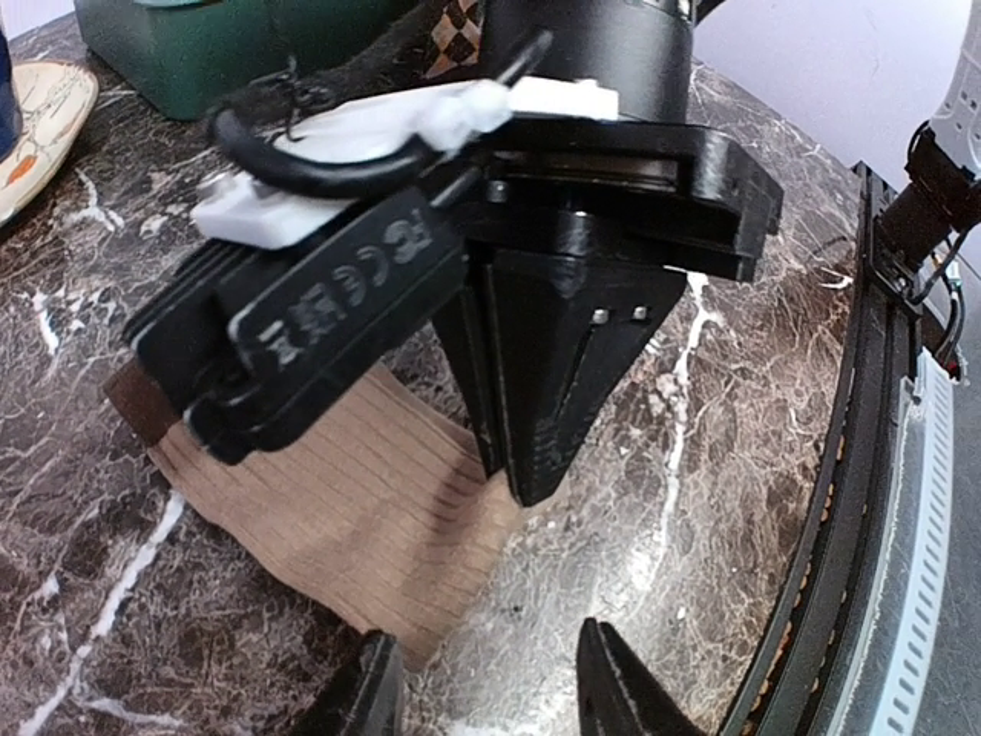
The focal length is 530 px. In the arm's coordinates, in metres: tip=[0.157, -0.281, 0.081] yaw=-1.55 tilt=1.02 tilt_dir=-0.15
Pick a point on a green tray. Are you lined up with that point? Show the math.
Green tray: pixel (186, 52)
Spot straight below the gripper: (431, 659)
Offset right in the image ≈ -0.154 m
Offset up in the image ≈ 0.254 m
Image right, in the arm's axes = (cos(yaw), sin(yaw)) = (cos(-1.55), sin(-1.55)) = (0.021, -1.000)
Image up, in the arm's axes = (-sin(yaw), cos(yaw)) = (1.000, 0.021)
Move = offset right · image right + offset up · image up = -0.154 · (0.021, -1.000) + 0.254 · (1.000, 0.021) = (0.251, 0.159) m
Goal = tip + move = (0.157, -0.281) + (0.251, 0.159) = (0.408, -0.122) m
Distance to move = √(0.251² + 0.159²) = 0.297 m
Lined up (within 0.02 m)? 0.297 ≥ 0.02, so no
